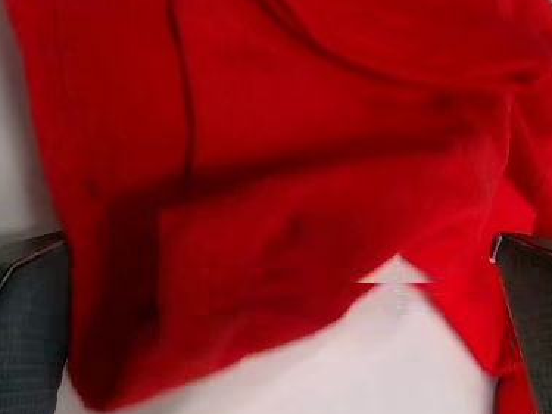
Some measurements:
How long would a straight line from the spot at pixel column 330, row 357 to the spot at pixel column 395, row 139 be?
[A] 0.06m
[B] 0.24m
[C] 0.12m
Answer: [A]
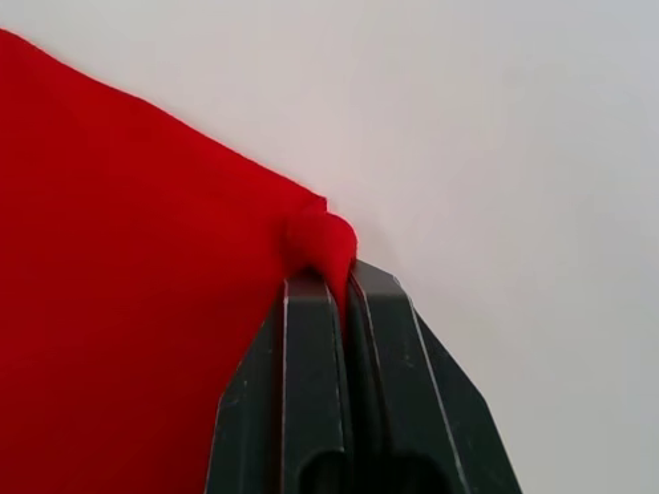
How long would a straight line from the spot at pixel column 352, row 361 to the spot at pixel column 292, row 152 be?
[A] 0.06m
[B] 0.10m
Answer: [A]
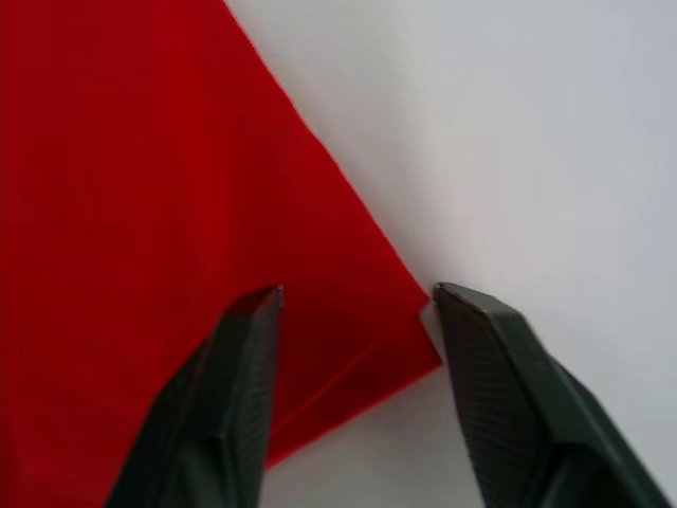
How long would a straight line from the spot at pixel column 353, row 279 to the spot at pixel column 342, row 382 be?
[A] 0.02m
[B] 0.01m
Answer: [A]
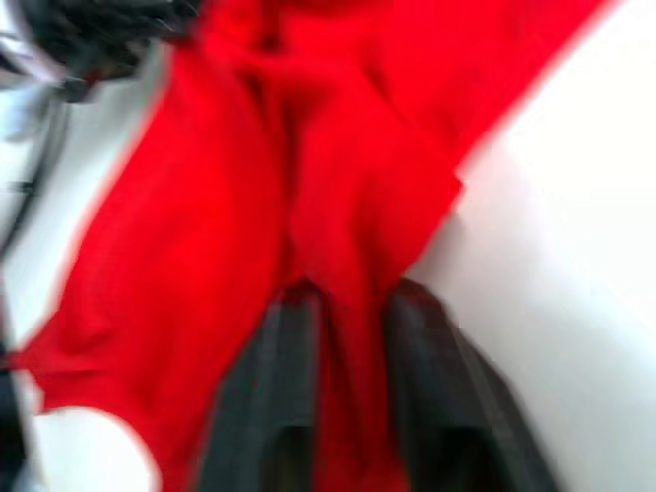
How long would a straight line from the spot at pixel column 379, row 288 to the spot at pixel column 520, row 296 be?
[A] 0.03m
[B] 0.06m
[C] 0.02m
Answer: [A]
